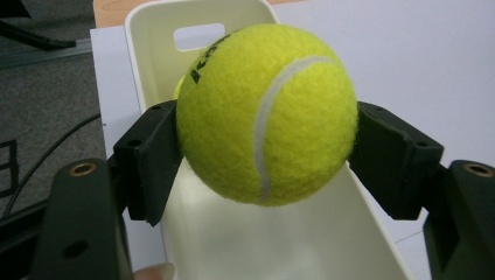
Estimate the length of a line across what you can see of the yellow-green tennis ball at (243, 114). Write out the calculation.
Real size ≈ 6.4 cm
Edges: (178, 114), (356, 114)
Size in the image = 356 - 178 = 178 px
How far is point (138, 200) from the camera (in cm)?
7.9
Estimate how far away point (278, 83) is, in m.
0.075
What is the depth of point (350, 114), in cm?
8.8
